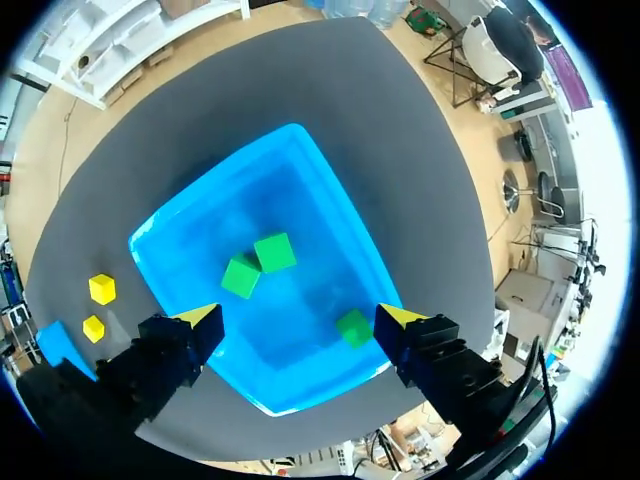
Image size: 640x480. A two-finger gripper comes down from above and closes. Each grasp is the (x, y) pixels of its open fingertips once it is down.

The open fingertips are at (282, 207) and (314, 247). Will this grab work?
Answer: No

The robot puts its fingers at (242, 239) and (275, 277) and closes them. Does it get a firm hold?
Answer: Yes

